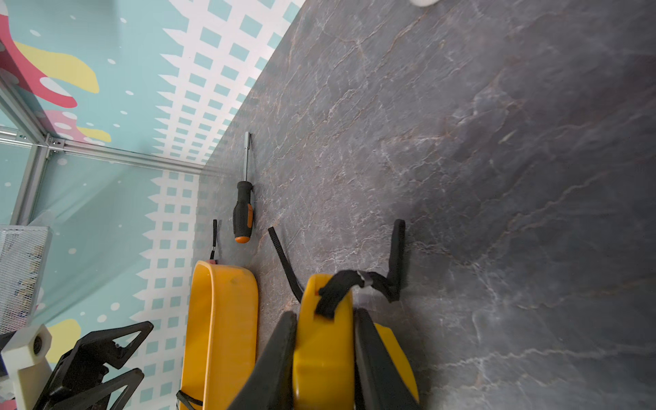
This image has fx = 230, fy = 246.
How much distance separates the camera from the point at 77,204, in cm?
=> 69 cm
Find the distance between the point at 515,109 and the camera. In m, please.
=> 0.12 m
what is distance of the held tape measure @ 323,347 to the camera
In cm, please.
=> 7 cm
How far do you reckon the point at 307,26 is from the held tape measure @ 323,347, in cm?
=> 35 cm
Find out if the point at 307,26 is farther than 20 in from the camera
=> No
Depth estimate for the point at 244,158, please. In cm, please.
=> 43 cm
